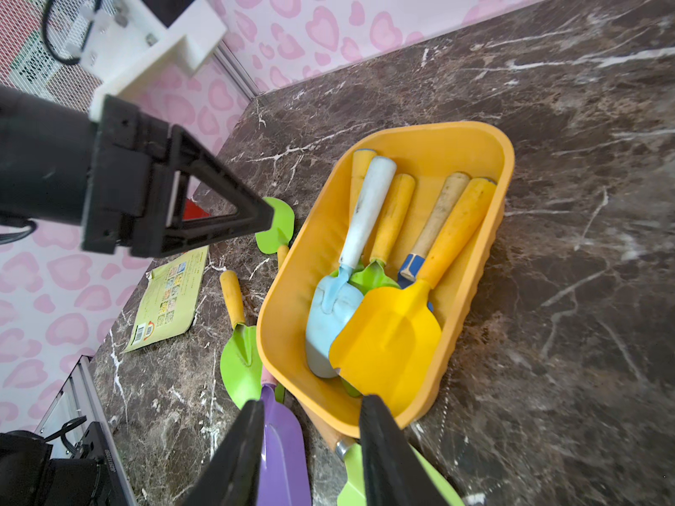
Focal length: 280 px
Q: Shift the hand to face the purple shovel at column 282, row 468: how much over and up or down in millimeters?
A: left by 21, down by 176
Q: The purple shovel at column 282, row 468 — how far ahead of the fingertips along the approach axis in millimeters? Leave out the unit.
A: 79
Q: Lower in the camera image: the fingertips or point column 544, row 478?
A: point column 544, row 478
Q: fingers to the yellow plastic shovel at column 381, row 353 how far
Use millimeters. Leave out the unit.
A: 138
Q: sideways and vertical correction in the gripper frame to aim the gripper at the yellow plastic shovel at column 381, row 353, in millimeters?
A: right by 57, down by 74
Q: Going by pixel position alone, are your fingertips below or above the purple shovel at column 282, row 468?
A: above
